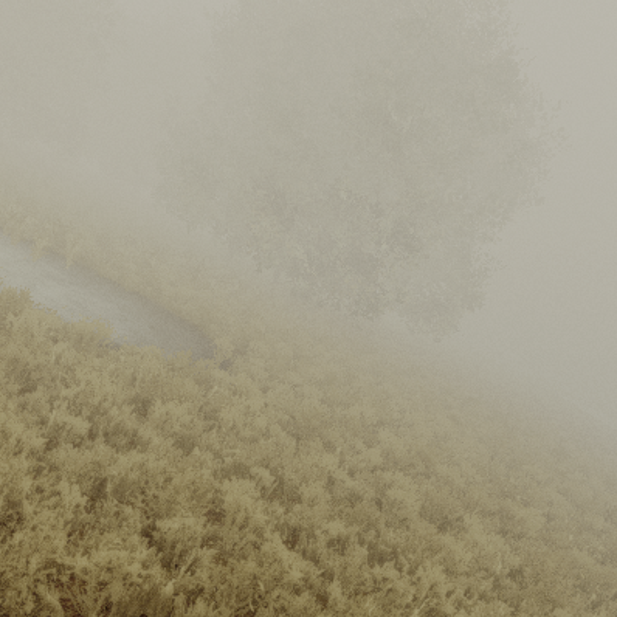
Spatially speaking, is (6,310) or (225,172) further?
(225,172)

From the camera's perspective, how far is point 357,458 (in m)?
8.16

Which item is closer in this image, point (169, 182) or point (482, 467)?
point (482, 467)

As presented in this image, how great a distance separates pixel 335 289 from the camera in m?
24.0

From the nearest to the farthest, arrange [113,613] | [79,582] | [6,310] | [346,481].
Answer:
[113,613] → [79,582] → [346,481] → [6,310]

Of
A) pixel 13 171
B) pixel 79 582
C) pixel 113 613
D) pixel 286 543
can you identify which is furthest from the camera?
pixel 13 171

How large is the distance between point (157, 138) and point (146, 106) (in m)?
3.57

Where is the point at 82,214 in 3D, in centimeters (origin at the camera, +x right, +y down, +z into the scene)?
(-916, -372, 2102)

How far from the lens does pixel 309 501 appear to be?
6.17 m

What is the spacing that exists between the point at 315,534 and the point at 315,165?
75.2ft

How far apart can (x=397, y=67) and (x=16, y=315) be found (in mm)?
18827

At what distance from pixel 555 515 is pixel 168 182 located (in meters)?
29.6

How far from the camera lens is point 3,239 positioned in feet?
44.7

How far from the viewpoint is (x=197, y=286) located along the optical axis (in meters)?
17.2

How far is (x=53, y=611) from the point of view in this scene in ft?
11.1

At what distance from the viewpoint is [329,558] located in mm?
5409

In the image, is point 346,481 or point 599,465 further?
point 599,465

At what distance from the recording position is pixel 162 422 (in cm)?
647

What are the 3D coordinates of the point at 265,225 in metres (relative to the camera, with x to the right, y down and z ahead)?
(-1.79, -3.48, 21.91)

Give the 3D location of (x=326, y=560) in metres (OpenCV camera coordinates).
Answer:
(0.20, 2.76, 5.18)
